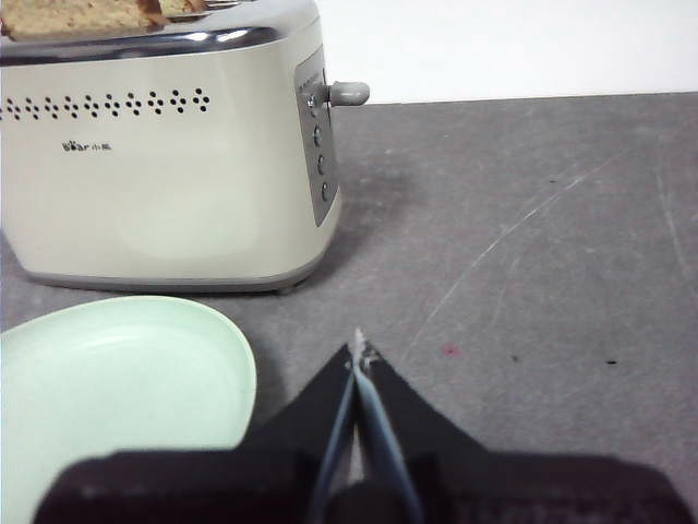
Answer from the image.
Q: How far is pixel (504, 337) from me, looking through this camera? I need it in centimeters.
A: ~31.1 centimeters
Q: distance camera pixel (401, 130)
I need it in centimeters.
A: ~65.3 centimeters
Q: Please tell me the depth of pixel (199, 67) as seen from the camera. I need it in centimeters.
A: ~26.8 centimeters
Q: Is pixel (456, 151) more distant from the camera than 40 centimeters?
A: yes
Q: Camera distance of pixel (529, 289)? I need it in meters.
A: ~0.348 meters
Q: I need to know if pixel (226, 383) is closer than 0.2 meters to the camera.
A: no
